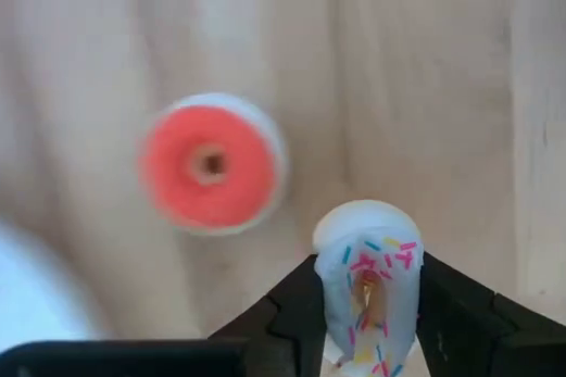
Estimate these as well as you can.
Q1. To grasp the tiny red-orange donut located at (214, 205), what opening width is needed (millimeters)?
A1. Around 42mm across.

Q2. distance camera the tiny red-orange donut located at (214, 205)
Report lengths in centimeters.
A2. Looks like 11.1cm.

